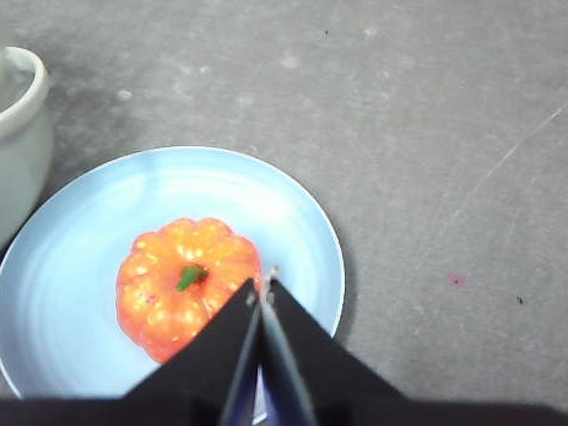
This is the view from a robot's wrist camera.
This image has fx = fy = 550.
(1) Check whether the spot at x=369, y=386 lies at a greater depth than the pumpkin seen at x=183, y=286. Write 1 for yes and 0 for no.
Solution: 0
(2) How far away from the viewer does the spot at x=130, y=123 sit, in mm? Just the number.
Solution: 427
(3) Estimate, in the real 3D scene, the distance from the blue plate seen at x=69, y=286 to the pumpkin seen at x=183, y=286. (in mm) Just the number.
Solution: 105
